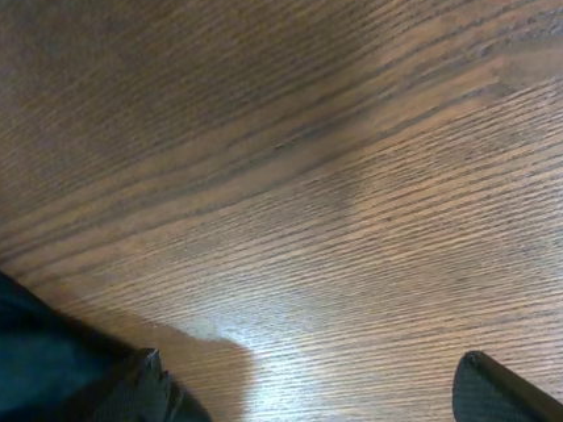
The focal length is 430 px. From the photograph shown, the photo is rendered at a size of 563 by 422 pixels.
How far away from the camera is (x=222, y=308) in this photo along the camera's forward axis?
19.0 centimetres

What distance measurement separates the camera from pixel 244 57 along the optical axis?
14.5 cm

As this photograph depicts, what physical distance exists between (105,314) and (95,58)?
4.94 inches

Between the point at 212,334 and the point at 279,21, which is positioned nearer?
the point at 279,21

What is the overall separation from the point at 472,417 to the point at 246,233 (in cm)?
10.7

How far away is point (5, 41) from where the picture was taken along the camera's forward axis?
184 mm

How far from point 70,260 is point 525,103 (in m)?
0.21

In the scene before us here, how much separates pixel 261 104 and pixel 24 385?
0.698ft

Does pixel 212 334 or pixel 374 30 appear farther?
pixel 212 334

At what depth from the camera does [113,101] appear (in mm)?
173

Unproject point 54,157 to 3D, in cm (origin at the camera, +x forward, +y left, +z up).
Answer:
(19.7, 10.1, 2.4)

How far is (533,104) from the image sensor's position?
0.380 feet

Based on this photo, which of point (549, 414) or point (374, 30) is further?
point (374, 30)

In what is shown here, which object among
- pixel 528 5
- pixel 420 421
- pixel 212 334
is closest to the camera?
pixel 528 5

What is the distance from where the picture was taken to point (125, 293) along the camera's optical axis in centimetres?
21.1

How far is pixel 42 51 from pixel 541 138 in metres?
0.19

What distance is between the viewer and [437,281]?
0.479 feet

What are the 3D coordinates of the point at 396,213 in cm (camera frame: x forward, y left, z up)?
(14.3, -3.9, -0.1)

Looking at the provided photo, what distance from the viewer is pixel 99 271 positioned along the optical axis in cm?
21.3

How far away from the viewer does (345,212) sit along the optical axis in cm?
15.0

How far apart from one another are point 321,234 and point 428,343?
0.06 metres

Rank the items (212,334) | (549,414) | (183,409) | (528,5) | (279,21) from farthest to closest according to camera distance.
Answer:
(183,409) > (212,334) > (279,21) > (528,5) > (549,414)

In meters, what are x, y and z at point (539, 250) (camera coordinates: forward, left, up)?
(0.129, -0.082, -0.012)
